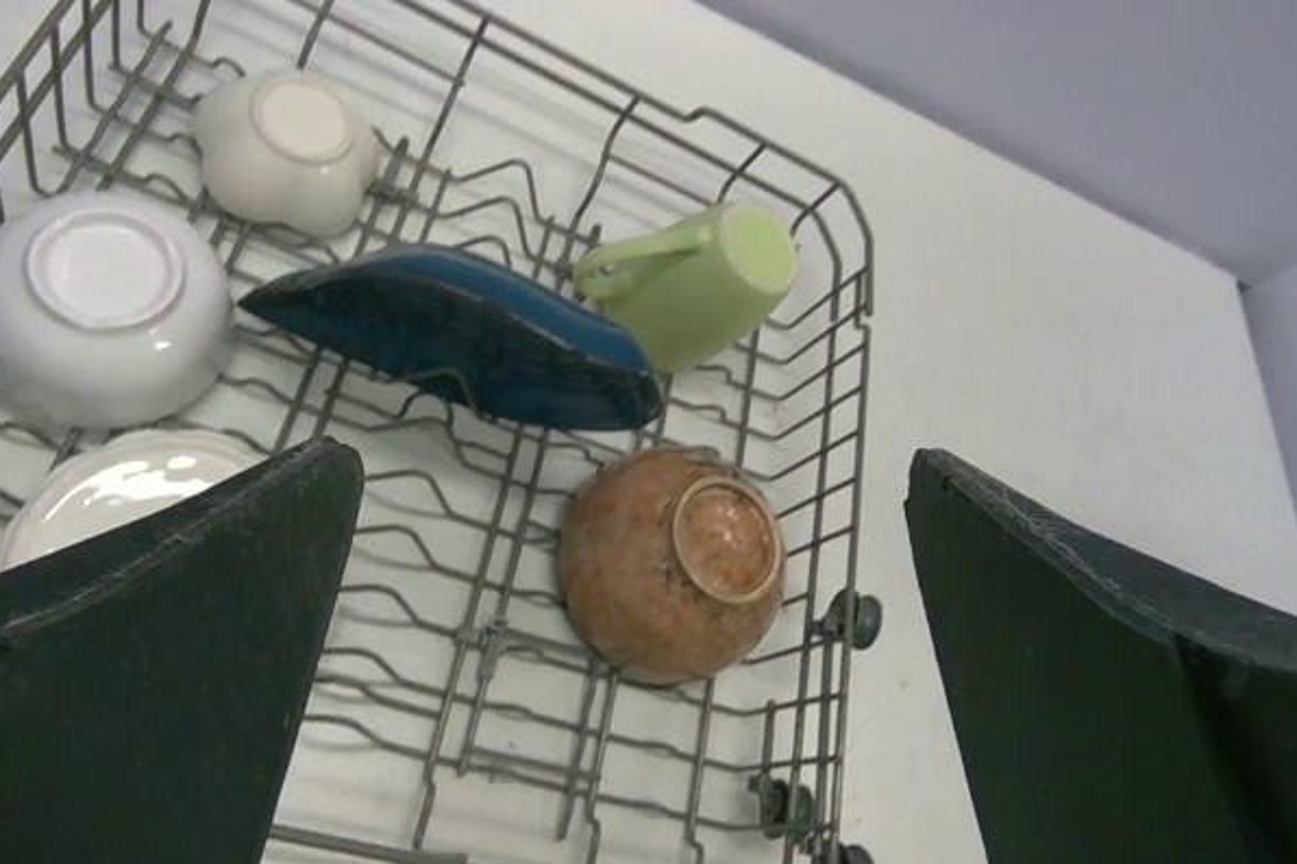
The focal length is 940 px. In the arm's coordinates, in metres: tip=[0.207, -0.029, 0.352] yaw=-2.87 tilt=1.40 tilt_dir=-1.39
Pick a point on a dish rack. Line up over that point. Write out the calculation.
Dish rack: pixel (490, 756)
Going straight down, the gripper lands at: (286, 719)
Error right in the picture ≈ 0.095 m
Error up in the picture ≈ -0.010 m
Picture right, in the arm's axes = (cos(yaw), sin(yaw)) = (cos(-2.87), sin(-2.87)) = (-0.963, -0.268)
Picture up, in the arm's axes = (-sin(yaw), cos(yaw)) = (0.268, -0.963)
Move = error right * picture right + error up * picture up = 0.095 * (-0.963, -0.268) + (-0.010) * (0.268, -0.963) = (-0.094, -0.016) m
New position = tip + move = (0.207, -0.029) + (-0.094, -0.016) = (0.113, -0.045) m
Length of the move = sqrt((-0.094)^2 + (-0.016)^2) = 0.095 m
Lined up already (within 0.02 m)? 0.095 >= 0.02, so no
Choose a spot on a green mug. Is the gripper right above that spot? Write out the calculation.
Green mug: pixel (695, 281)
Going straight down, the gripper lands at: (286, 719)
Error right in the picture ≈ 0.159 m
Error up in the picture ≈ 0.229 m
Picture right, in the arm's axes = (cos(yaw), sin(yaw)) = (cos(-2.87), sin(-2.87)) = (-0.963, -0.268)
Picture up, in the arm's axes = (-sin(yaw), cos(yaw)) = (0.268, -0.963)
Move = error right * picture right + error up * picture up = 0.159 * (-0.963, -0.268) + 0.229 * (0.268, -0.963) = (-0.092, -0.263) m
New position = tip + move = (0.207, -0.029) + (-0.092, -0.263) = (0.115, -0.292) m
Length of the move = sqrt((-0.092)^2 + (-0.263)^2) = 0.279 m
Lined up (within 0.02 m)? 0.279 >= 0.02, so no
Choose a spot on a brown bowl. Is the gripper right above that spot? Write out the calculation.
Brown bowl: pixel (669, 556)
Going straight down, the gripper lands at: (286, 719)
Error right in the picture ≈ 0.154 m
Error up in the picture ≈ 0.080 m
Picture right, in the arm's axes = (cos(yaw), sin(yaw)) = (cos(-2.87), sin(-2.87)) = (-0.963, -0.268)
Picture up, in the arm's axes = (-sin(yaw), cos(yaw)) = (0.268, -0.963)
Move = error right * picture right + error up * picture up = 0.154 * (-0.963, -0.268) + 0.080 * (0.268, -0.963) = (-0.127, -0.118) m
New position = tip + move = (0.207, -0.029) + (-0.127, -0.118) = (0.080, -0.147) m
Length of the move = sqrt((-0.127)^2 + (-0.118)^2) = 0.173 m
Lined up (within 0.02 m)? 0.173 >= 0.02, so no
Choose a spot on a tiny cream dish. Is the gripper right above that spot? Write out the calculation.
Tiny cream dish: pixel (277, 125)
Going straight down, the gripper lands at: (286, 719)
Error right in the picture ≈ -0.066 m
Error up in the picture ≈ 0.279 m
Picture right, in the arm's axes = (cos(yaw), sin(yaw)) = (cos(-2.87), sin(-2.87)) = (-0.963, -0.268)
Picture up, in the arm's axes = (-sin(yaw), cos(yaw)) = (0.268, -0.963)
Move = error right * picture right + error up * picture up = -0.066 * (-0.963, -0.268) + 0.279 * (0.268, -0.963) = (0.138, -0.251) m
New position = tip + move = (0.207, -0.029) + (0.138, -0.251) = (0.345, -0.280) m
Length of the move = sqrt(0.138^2 + (-0.251)^2) = 0.286 m
Lined up (within 0.02 m)? 0.286 >= 0.02, so no
